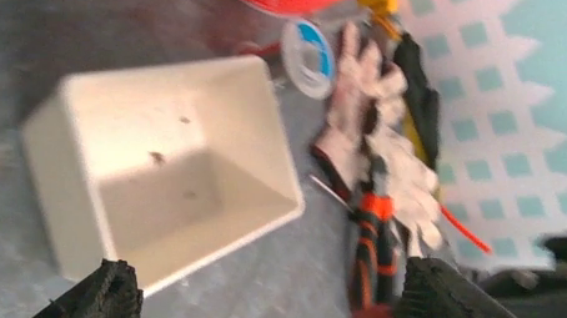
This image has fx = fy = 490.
(1) Looking at this picture, how long is the white bin? A rough figure will do.
Solution: Approximately 15 cm.
(2) How wide is the white bin, for grasping purposes? A rough figure will do.
Solution: Approximately 11 cm.
